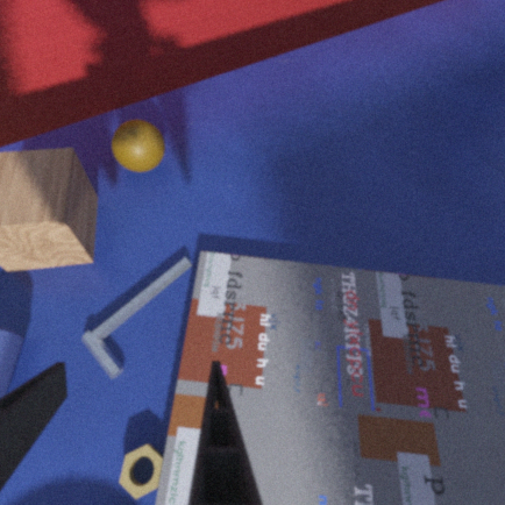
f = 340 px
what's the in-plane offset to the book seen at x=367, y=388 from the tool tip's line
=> Right by 10.7cm, down by 4.9cm.
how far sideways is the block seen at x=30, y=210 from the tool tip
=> Left by 8.1cm.
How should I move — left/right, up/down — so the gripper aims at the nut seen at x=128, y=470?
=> Left by 2.0cm, down by 7.4cm.
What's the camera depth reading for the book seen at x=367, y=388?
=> 19.5cm.
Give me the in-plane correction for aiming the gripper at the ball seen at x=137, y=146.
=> Left by 3.8cm, up by 9.3cm.
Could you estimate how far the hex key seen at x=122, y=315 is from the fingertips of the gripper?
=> 9.9cm.
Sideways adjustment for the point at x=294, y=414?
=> Right by 6.5cm.
